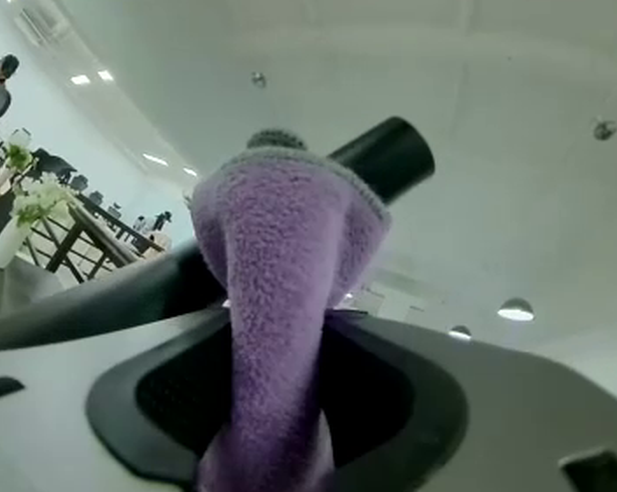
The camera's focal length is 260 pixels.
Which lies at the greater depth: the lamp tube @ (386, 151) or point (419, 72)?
point (419, 72)

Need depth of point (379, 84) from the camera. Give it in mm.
2482 mm

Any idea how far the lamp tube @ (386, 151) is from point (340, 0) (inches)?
105.5 in

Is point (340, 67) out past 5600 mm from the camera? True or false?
false

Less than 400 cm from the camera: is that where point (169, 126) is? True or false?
true

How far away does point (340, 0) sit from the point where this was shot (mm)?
1747 mm

